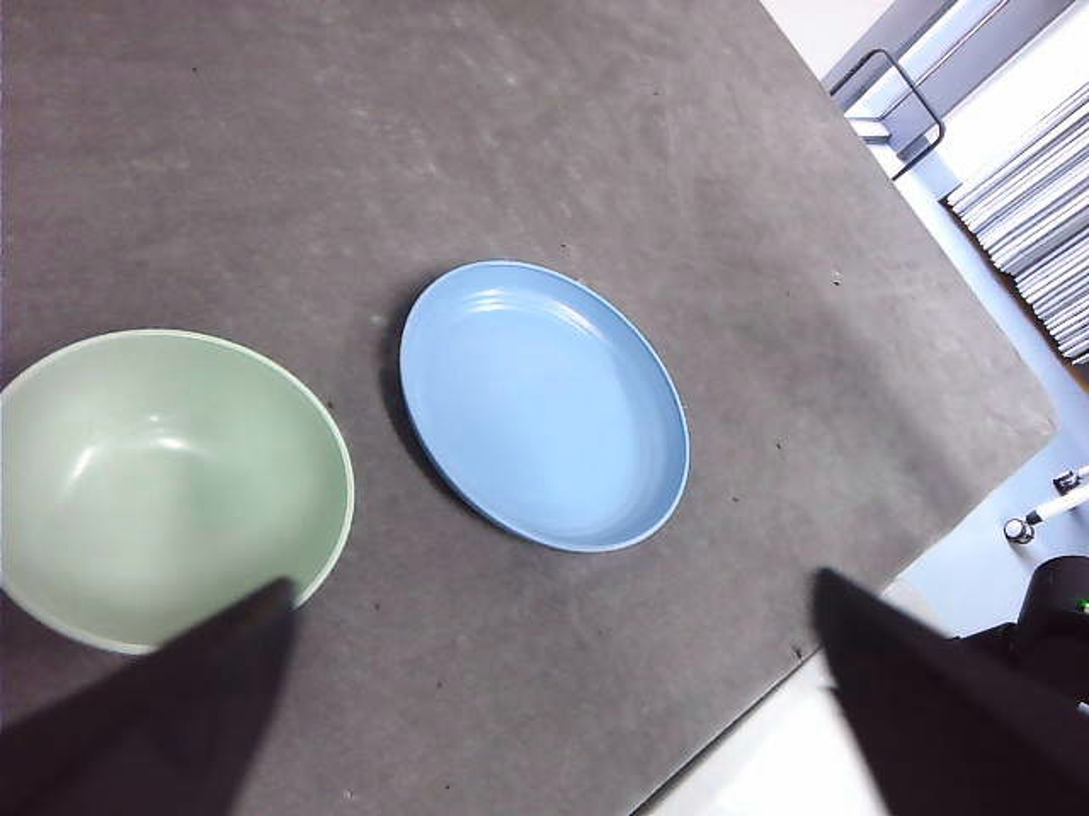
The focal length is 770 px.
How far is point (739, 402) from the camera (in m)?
0.601
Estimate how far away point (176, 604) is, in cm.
32.0
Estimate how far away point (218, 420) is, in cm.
35.6
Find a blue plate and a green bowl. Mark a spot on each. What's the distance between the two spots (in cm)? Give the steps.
Blue plate: pixel (547, 412), depth: about 48.2 cm
Green bowl: pixel (176, 471), depth: about 35.6 cm
Gap across the image: about 17.1 cm
Depth gap = 48.2 - 35.6 = 12.6 cm
Straight-line distance = sqrt(gap across the image^2 + depth gap^2) = sqrt(17.1^2 + 12.6^2) = 21.2 cm
